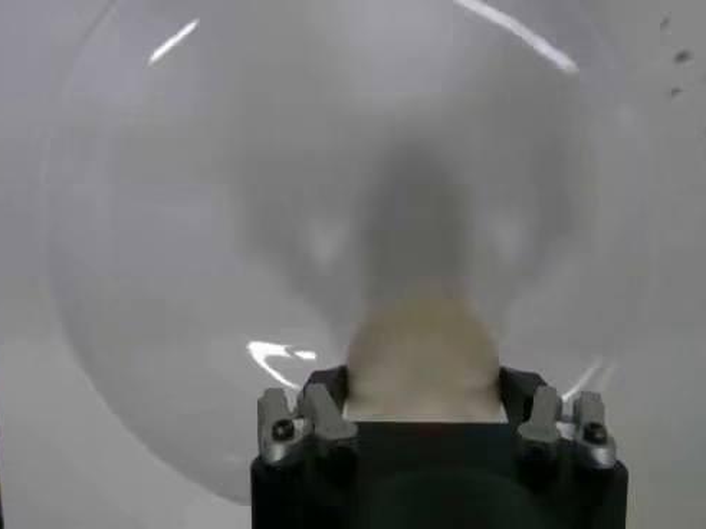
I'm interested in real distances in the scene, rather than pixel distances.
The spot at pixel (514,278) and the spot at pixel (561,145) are 3 inches apart.
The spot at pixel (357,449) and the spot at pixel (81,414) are 8 inches apart.
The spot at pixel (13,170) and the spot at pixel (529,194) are 11 inches apart.
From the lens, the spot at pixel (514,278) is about 10 inches away.
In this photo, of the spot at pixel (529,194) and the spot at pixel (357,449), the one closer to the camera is the spot at pixel (357,449).
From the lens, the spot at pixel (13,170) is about 11 inches away.
